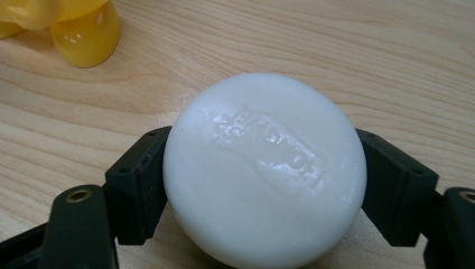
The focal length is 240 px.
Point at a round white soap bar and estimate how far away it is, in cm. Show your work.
Position in the image: (264, 164)
Opposite edges: (164, 170), (365, 170)
Apparent span = 365 - 164 = 201 px
Real span ≈ 5.9 cm
Depth = focal length * real span / apparent span = 240 * 5.9 / 201 = 7.0 cm
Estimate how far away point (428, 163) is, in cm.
11.2
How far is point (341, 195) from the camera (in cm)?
6.6
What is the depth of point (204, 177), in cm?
6.9
